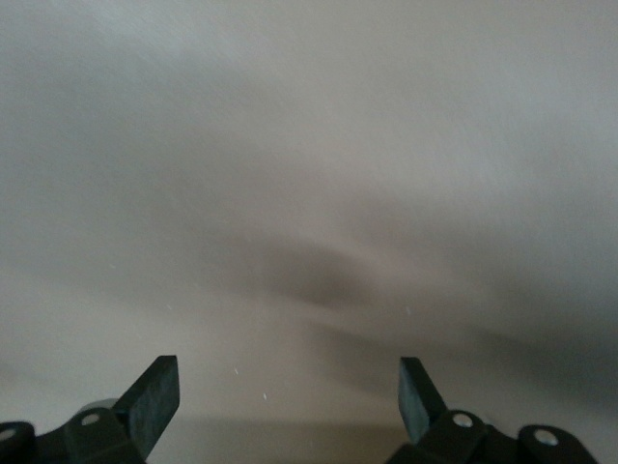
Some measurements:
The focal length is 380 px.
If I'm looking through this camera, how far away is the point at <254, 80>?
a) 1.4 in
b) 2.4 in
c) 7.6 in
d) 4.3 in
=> c
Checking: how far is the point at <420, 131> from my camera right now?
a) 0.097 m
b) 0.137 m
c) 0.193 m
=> c
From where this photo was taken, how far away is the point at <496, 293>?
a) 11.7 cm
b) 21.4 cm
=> b
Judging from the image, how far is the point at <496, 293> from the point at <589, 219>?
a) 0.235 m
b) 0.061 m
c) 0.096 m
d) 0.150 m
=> b
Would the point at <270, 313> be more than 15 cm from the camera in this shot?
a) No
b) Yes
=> b
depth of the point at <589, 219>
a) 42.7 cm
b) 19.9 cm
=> b
